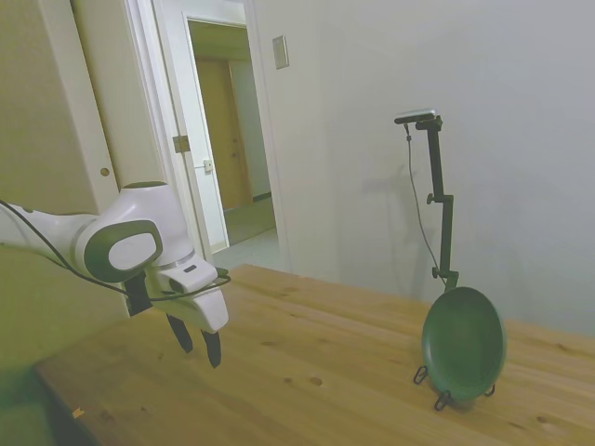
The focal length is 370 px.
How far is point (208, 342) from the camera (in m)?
0.648
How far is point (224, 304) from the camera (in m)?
0.615
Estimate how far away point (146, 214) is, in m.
0.560
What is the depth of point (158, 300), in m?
0.696
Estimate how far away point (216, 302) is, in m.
0.603
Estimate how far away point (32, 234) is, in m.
0.534
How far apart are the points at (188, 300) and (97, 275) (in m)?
0.157
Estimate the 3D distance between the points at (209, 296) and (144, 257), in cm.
12.1
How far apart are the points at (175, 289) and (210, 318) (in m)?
0.075
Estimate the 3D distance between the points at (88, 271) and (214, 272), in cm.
18.2
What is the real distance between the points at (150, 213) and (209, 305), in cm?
17.4
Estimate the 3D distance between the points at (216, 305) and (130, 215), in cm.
19.5
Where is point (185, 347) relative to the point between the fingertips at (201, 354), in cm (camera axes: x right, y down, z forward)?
-3.6, -0.7, 1.8
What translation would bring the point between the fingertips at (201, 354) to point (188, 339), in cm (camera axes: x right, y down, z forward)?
-3.2, -2.2, 2.1
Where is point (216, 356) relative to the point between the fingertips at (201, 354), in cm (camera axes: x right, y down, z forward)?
3.7, -1.0, -3.6
